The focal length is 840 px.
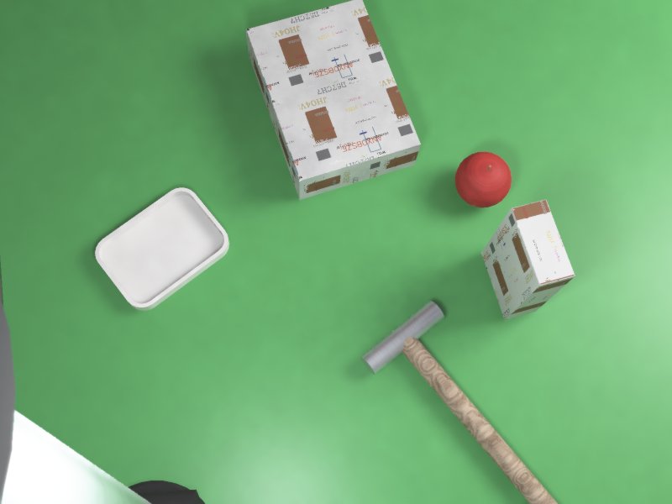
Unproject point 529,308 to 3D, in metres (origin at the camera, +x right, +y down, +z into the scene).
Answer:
(0.232, 0.068, 1.007)

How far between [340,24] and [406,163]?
0.197 meters

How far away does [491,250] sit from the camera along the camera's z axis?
3.333 feet

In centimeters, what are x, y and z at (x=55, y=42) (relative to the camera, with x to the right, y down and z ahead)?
(-37.6, -28.1, 113.0)

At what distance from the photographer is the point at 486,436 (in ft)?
3.176

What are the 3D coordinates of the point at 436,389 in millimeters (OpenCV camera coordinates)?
(118, 161, 989)

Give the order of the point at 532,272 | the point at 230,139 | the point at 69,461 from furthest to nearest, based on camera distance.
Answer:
1. the point at 230,139
2. the point at 532,272
3. the point at 69,461

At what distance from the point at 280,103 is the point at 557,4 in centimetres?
43.3

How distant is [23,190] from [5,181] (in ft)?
0.085

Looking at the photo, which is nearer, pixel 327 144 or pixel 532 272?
pixel 532 272

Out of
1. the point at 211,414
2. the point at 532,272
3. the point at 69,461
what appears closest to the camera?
the point at 69,461

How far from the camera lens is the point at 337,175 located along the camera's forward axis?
3.402ft

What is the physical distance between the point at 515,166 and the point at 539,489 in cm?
40.8

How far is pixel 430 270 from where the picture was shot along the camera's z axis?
3.454 feet

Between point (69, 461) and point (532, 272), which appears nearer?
point (69, 461)

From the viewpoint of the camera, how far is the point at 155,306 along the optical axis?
3.361ft

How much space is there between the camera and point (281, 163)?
1089mm

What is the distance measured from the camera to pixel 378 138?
1.034 m

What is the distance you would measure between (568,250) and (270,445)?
44.4 centimetres

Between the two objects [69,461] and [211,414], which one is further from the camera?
[211,414]

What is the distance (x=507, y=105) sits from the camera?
1.127 m

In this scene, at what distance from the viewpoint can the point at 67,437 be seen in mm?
974

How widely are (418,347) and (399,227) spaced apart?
16.2 centimetres
